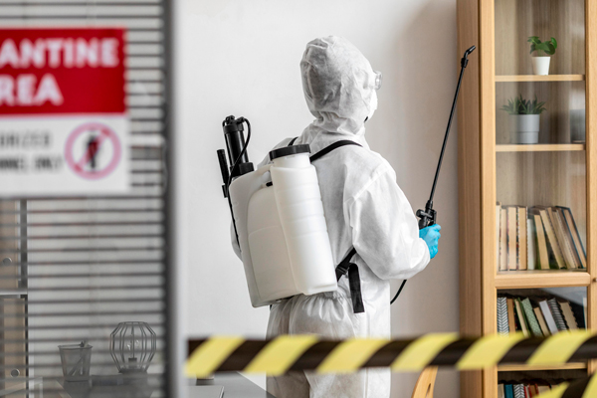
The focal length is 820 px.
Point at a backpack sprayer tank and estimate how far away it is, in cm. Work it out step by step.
Location: (278, 220)
Edges: (244, 118), (303, 294)
Size in the image = √((303 - 244)² + (294 - 118)²) = 186 px
Actual size ≈ 49.9 cm
Distance from the camera = focal length × actual size / size in the image = 820 × 49.9 / 186 = 220.0 cm
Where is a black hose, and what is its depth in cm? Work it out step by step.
Location: (232, 174)
Edges: (239, 249), (244, 117)
Size in the image = √((244 - 239)² + (249 - 117)²) = 132 px
Actual size ≈ 39.2 cm
Distance from the camera = focal length × actual size / size in the image = 820 × 39.2 / 132 = 243.5 cm
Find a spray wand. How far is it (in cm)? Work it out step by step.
Location: (428, 207)
Edges: (394, 300), (470, 48)
Size in the image = √((470 - 394)² + (300 - 48)²) = 263 px
Actual size ≈ 88.5 cm
Distance from the camera = focal length × actual size / size in the image = 820 × 88.5 / 263 = 275.9 cm
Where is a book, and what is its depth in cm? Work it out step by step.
Location: (512, 238)
Edges: (511, 206), (512, 270)
Size in the image = √((512 - 511)² + (270 - 206)²) = 64 px
Actual size ≈ 24.4 cm
Distance from the camera = focal length × actual size / size in the image = 820 × 24.4 / 64 = 312.6 cm
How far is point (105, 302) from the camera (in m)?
1.406
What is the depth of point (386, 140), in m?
3.385
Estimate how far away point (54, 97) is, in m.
1.384
